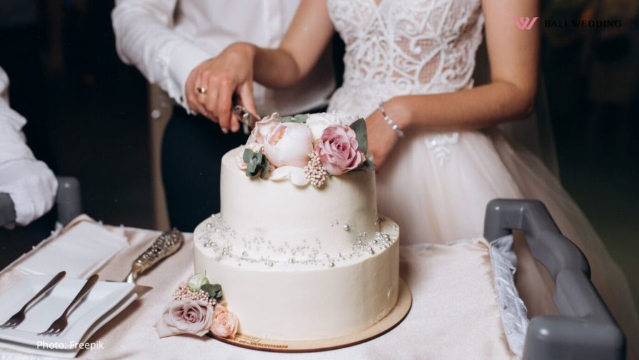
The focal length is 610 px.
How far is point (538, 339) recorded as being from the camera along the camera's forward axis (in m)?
0.74

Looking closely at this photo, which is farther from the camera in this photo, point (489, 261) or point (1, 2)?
point (1, 2)

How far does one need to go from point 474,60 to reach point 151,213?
1485mm

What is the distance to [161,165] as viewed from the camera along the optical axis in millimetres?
1947

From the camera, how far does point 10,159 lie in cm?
125

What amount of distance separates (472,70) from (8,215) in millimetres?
1107

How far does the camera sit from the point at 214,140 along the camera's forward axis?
1.82 meters

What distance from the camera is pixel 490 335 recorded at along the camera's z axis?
2.90 ft

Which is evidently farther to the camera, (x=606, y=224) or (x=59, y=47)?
(x=606, y=224)

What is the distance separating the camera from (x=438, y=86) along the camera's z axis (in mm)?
1509

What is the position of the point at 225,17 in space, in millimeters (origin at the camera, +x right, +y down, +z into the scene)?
(-286, -494, 1860)

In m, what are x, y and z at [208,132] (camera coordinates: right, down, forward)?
(-0.33, -0.14, 1.83)

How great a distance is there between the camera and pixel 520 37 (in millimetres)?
1383

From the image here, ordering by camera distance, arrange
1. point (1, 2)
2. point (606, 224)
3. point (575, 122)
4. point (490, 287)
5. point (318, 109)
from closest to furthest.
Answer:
point (490, 287) → point (1, 2) → point (318, 109) → point (606, 224) → point (575, 122)

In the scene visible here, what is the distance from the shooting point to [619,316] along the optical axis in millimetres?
1534

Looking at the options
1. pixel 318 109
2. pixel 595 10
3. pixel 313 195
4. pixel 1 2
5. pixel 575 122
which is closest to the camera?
pixel 313 195

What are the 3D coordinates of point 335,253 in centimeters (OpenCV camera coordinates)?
(2, 10, 87)

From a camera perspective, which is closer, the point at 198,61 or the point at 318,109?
the point at 198,61

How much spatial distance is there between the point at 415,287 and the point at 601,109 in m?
2.73

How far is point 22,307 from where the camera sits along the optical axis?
3.04ft

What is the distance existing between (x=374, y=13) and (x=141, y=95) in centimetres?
116

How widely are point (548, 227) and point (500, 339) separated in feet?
0.95

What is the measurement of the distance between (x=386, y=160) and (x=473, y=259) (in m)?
0.43
